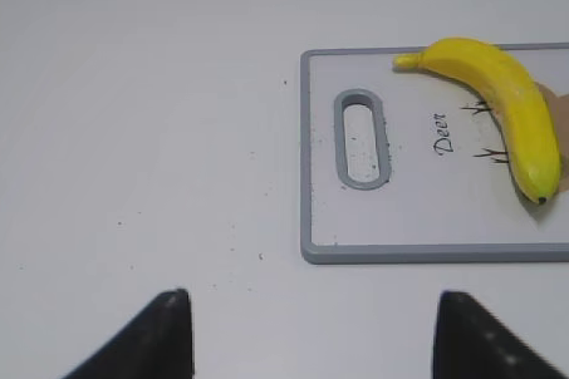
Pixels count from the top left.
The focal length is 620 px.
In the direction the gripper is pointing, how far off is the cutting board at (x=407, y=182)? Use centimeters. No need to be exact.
The axial distance from the jaws to the cutting board at (x=407, y=182) is 32cm.
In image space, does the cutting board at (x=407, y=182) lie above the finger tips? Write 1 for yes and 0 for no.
1.
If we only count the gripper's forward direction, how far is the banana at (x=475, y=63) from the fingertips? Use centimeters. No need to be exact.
Measured along the approach axis, the fingertips are short of the banana at (x=475, y=63) by 40cm.
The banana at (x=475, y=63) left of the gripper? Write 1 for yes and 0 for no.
0
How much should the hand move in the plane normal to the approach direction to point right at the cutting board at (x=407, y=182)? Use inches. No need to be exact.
The alignment correction needed for the cutting board at (x=407, y=182) in gripper coordinates is 3in right and 4in down.
